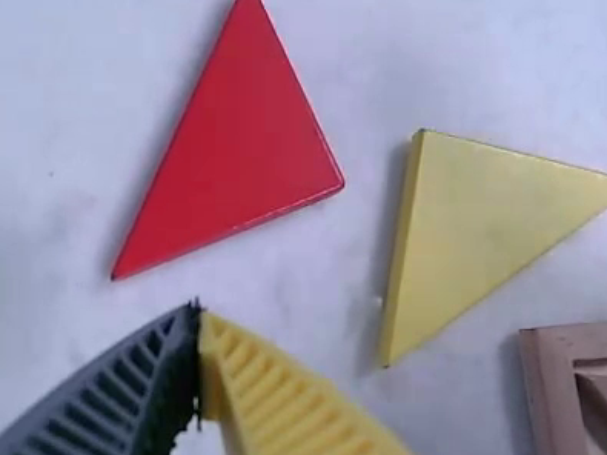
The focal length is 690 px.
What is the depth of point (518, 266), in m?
0.187
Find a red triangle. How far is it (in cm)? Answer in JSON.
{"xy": [232, 143], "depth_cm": 18.4}
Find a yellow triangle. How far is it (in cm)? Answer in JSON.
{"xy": [469, 228], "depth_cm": 18.7}
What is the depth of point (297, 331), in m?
0.183
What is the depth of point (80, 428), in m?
0.095
